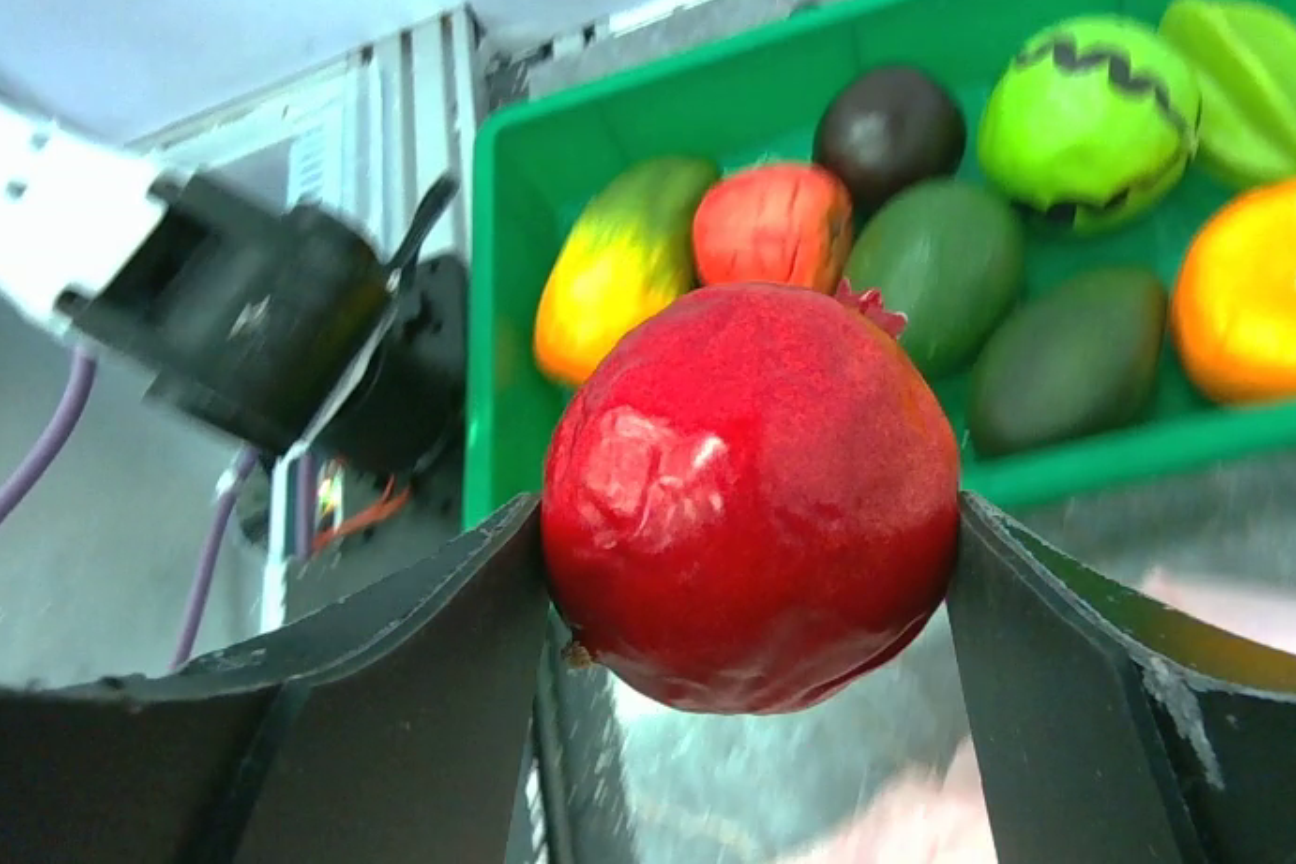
Input: What's nearer the camera in this picture, the lime-green fruit at (1090, 115) or the crackled red fake fruit at (753, 490)?
Output: crackled red fake fruit
Input: How wide do my fingers need to spread to hold the lime-green fruit at (1090, 115), in m?
Output: 0.075
Input: 0.027 m: is the crackled red fake fruit at (753, 490) wider than that? (Y/N)
Output: Y.
